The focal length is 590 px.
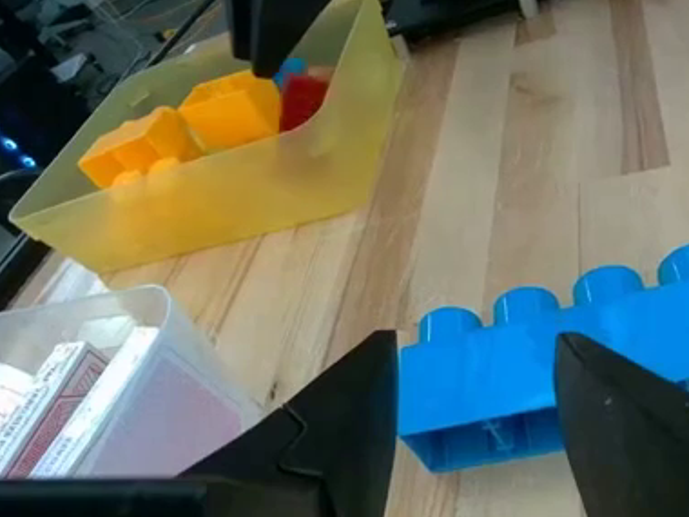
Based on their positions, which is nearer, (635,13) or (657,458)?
(657,458)

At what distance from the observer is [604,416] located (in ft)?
0.254

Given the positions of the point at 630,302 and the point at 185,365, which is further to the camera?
the point at 185,365

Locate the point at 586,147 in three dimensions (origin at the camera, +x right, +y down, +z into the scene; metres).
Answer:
(0.129, -0.059, 0.298)

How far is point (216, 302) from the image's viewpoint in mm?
366

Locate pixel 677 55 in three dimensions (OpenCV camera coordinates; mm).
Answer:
(190, -117, 311)

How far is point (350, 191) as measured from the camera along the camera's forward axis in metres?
0.355

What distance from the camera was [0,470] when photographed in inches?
9.10

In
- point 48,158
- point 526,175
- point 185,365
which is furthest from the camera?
point 48,158

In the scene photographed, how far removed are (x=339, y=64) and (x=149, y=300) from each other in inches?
7.24

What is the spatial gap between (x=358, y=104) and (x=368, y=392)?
12.20 inches

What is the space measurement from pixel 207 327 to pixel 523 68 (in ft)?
0.855

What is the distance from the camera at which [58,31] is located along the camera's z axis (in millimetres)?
5154

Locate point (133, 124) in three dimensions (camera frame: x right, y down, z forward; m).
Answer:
(-0.152, -0.098, 0.454)

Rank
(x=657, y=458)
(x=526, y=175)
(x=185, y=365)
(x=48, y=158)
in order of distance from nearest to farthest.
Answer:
1. (x=657, y=458)
2. (x=185, y=365)
3. (x=526, y=175)
4. (x=48, y=158)

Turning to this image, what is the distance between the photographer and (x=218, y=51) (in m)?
0.510

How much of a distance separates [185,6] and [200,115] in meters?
4.791

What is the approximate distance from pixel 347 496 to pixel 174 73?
1.705 feet

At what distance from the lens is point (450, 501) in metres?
0.208

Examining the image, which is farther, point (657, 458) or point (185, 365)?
point (185, 365)

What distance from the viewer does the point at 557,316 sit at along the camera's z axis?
20.1 cm

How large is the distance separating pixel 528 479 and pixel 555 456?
1.3cm

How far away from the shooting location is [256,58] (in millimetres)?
323
